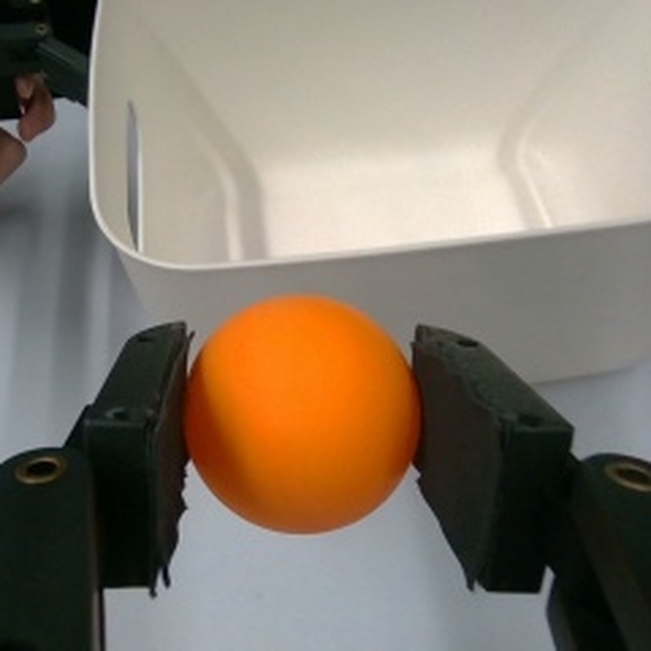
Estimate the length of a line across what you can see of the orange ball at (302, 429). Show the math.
True span ≈ 3.6 cm
Endpoints: (302, 297), (302, 533)
Apparent span = 533 - 297 = 236 px
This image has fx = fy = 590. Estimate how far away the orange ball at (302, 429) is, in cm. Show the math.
Distance from the camera = focal length × true span / apparent span = 590 × 3.6 / 236 = 9.0 cm
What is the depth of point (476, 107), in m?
0.36
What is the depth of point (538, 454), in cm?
6.9
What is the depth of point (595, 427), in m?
0.29
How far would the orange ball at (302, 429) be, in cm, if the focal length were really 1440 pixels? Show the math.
Distance from the camera = focal length × true span / apparent span = 1440 × 3.6 / 236 = 22.0 cm
